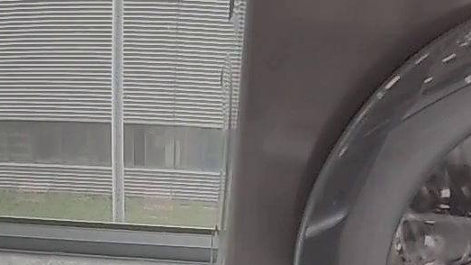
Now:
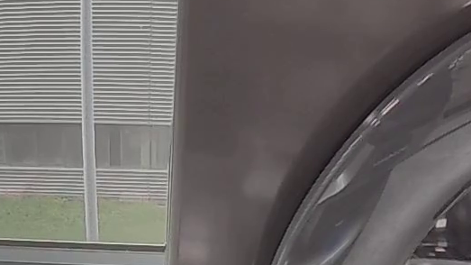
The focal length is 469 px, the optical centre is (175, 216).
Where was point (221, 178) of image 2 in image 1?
[270, 136]
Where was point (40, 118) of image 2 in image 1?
[86, 106]
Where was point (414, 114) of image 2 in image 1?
[411, 89]
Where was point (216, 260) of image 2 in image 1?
[264, 201]
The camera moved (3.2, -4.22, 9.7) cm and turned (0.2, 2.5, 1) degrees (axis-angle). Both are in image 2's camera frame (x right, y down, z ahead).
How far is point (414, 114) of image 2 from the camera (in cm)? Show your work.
In image 1: (411, 89)
Lens distortion: too large to triangulate
Depth ≈ 22.7 cm
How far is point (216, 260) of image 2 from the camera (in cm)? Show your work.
In image 1: (264, 201)
Lens distortion: small
Without the rotation = (264, 201) rotated by (-0.2, -2.5, -1) degrees = (243, 201)
Disparity in y = 201 - 260 = -59 px
Pixels from centre = 201 - 216 = -15 px
Depth = (focal length × move down - pixels from centre × move ahead) / disparity = (469 × (-4.22) - (-15) × 9.7) / (-59) = (-1979.18 - (-145.5)) / (-59) = -1833.68 / (-59) = 31.1 cm
